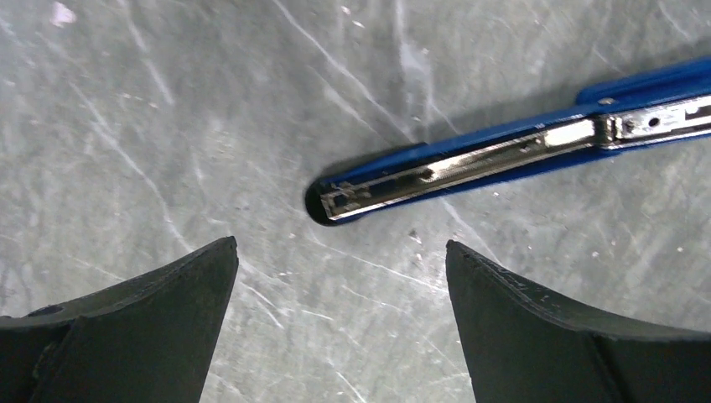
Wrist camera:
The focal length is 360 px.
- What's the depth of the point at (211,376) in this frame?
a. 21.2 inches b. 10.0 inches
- b
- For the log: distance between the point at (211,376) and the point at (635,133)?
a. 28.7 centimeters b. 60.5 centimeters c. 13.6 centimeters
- a
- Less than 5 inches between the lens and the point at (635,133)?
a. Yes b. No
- b
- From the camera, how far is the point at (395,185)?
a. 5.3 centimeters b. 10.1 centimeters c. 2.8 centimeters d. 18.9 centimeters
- d
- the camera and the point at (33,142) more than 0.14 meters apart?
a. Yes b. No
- a
